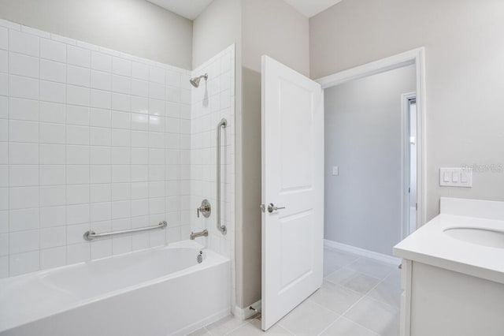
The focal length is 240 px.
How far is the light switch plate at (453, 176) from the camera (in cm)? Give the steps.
Edges: (439, 176), (472, 177)
Actual span ~ 21.5 cm
Span in the image = sqrt((472 - 439)**2 + (177 - 176)**2) = 33 px
Depth = focal length * actual span / span in the image = 240 * 21.5 / 33 = 156.4 cm
